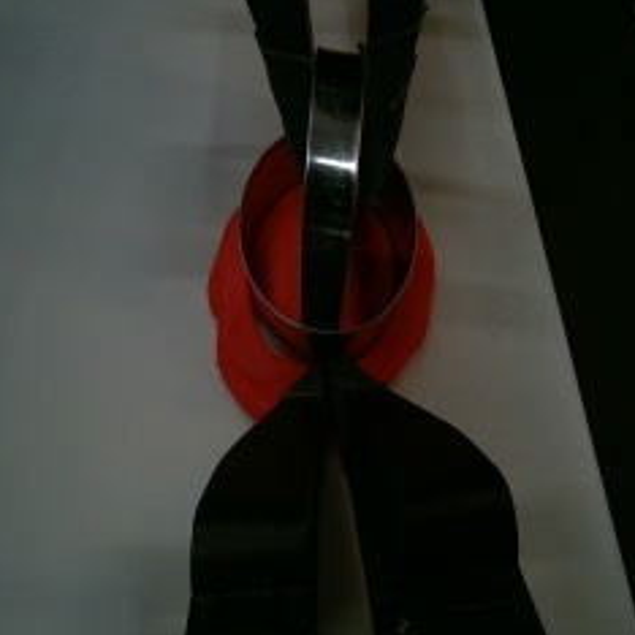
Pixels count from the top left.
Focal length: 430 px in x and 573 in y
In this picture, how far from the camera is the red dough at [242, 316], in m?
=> 0.144
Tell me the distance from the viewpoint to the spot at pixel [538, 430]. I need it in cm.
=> 15.4
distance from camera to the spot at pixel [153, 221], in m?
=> 0.167
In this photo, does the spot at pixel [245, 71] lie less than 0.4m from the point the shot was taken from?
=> Yes
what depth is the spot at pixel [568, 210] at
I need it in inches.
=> 7.6
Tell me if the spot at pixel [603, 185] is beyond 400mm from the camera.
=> No
